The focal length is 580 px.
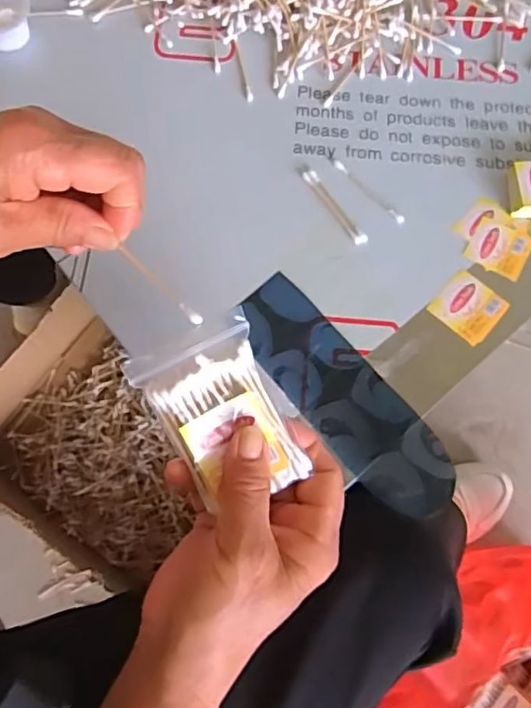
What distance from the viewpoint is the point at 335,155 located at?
1.516ft

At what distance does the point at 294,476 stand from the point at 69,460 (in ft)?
1.85

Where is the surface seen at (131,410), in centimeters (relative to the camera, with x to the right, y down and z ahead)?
(-18.6, 7.6, 80.9)

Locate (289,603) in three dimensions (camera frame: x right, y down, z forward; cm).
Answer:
(1.1, 10.9, 26.5)

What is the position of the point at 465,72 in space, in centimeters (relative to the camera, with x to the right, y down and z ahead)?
(17.2, -24.2, 48.3)

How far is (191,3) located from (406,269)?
11.66 inches

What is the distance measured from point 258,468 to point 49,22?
446 millimetres

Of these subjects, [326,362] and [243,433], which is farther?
[326,362]

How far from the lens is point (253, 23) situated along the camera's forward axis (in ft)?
1.56

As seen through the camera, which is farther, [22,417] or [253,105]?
[22,417]

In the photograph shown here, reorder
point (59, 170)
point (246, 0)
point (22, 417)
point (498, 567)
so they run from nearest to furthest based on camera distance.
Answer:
point (59, 170), point (246, 0), point (498, 567), point (22, 417)

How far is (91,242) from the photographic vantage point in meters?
0.28

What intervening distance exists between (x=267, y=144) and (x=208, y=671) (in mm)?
367

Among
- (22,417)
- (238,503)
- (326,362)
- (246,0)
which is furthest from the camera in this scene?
(22,417)

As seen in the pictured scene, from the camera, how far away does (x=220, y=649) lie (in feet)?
0.83

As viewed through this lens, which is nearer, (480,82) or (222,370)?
(222,370)

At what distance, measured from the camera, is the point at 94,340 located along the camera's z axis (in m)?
0.85

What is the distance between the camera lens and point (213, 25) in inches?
18.93

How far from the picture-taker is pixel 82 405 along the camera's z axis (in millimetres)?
820

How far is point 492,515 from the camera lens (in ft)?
2.59

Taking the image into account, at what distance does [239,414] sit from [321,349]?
0.15 meters

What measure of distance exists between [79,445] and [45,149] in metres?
0.62

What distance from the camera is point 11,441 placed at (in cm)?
81.3
